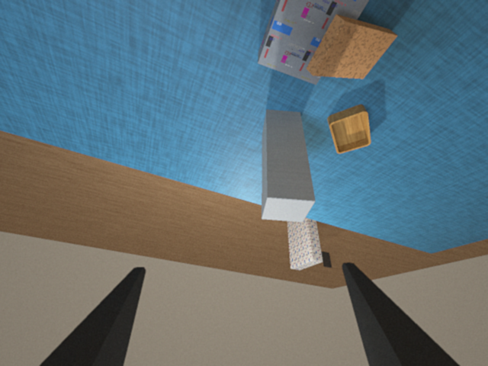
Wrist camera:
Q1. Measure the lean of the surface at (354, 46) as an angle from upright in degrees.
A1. about 60°

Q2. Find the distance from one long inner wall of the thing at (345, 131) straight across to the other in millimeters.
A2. about 60mm

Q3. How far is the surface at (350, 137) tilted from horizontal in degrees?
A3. about 0°

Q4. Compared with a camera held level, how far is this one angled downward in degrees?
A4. about 37°

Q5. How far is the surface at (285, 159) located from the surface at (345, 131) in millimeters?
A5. about 194mm

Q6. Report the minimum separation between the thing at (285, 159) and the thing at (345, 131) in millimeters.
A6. about 57mm

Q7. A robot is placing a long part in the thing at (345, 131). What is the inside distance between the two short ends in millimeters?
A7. about 86mm

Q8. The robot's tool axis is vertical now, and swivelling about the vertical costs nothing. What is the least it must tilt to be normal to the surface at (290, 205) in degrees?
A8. about 0°

